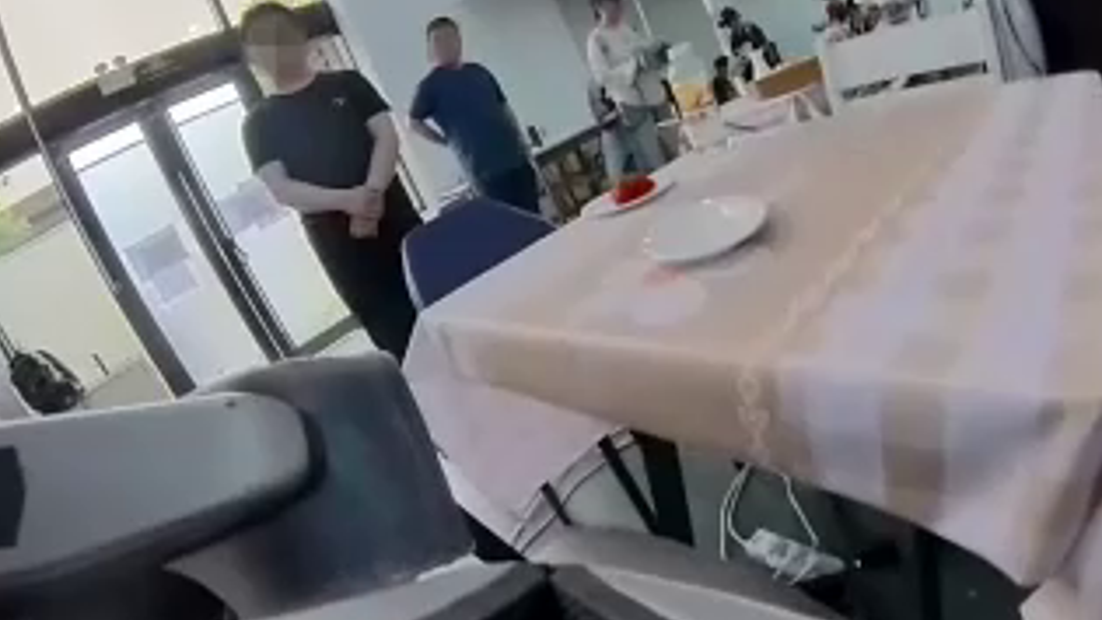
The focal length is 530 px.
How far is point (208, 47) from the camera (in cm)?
355.5
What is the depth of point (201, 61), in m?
3.537
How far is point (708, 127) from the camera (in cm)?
87.2
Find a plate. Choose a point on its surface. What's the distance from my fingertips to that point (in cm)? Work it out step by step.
Where the fingertips would meet: at (517, 544), depth ≈ 10.7 cm
Plate: at (704, 229), depth ≈ 49.9 cm
Ahead = object depth − fingertip depth = 49.9 − 10.7 = 39.2 cm
Right of the fingertips ≈ 15.7 cm
Down from the fingertips ≈ -11.7 cm
Distance = √(ahead² + right² + down²) = √(39.2² + 15.7² + (-11.7)²) = 43.8 cm
